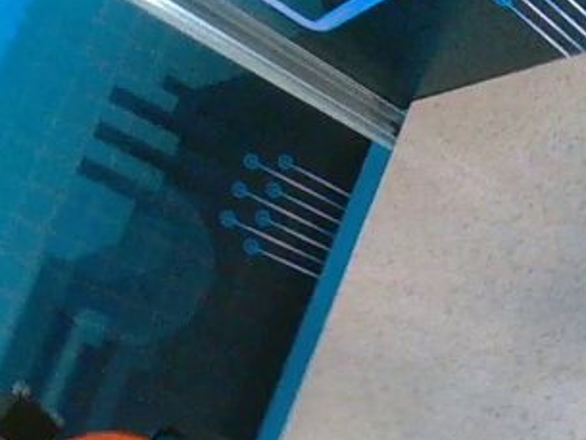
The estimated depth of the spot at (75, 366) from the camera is 82 centimetres.
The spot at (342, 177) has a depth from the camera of 95 centimetres.
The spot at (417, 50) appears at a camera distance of 78 centimetres.
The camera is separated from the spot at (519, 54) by 70 centimetres.
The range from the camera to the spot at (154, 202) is 86 centimetres.
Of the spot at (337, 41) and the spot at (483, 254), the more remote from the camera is the spot at (337, 41).
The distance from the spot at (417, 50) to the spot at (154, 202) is 33 centimetres.
